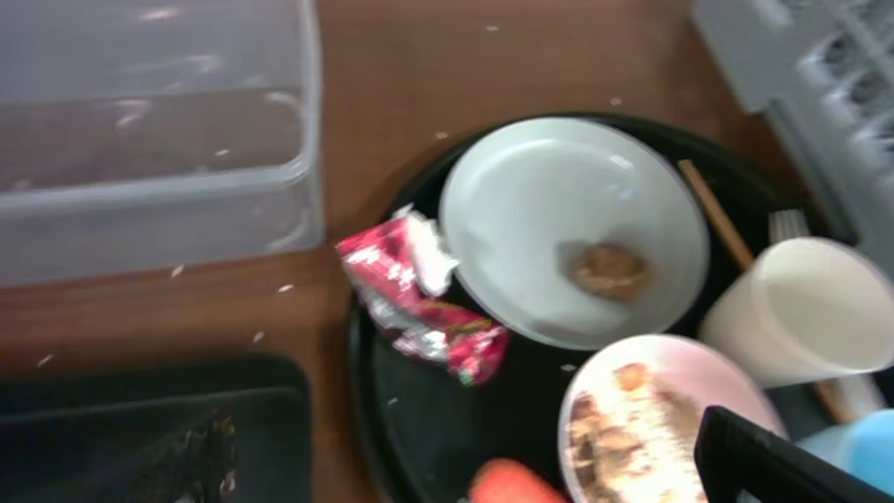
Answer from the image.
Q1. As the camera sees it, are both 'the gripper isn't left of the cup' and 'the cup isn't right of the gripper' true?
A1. No

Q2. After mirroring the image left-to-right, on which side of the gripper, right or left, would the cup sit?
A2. Left

